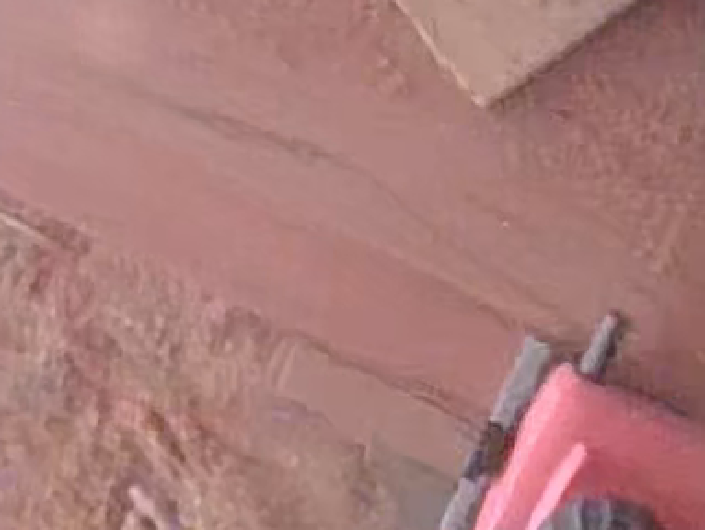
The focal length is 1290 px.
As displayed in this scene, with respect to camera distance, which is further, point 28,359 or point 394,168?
point 28,359

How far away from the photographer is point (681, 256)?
0.423m

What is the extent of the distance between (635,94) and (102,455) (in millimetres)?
908

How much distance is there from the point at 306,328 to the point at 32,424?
0.852 meters

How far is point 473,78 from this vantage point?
1.391 ft

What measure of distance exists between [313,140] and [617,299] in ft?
0.378

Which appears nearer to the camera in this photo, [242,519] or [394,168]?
[394,168]

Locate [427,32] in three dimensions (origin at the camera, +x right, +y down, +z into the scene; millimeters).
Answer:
(25, -77, 428)

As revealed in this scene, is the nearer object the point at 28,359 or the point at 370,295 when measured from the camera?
the point at 370,295

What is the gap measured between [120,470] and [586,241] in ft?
2.885

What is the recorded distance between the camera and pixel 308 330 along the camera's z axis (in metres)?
0.448

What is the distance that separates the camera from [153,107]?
0.445 m

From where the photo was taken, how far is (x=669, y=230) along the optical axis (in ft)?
1.387

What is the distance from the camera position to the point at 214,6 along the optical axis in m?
0.442

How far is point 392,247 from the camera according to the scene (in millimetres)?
439

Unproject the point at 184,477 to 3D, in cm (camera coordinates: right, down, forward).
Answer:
(-15.2, 19.5, 121.0)

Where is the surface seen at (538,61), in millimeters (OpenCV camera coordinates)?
(61, -67, 422)

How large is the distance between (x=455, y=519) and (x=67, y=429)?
0.862m

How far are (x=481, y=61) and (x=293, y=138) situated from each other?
6.9cm

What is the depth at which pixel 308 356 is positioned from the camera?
0.451 meters

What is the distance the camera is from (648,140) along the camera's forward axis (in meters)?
0.420
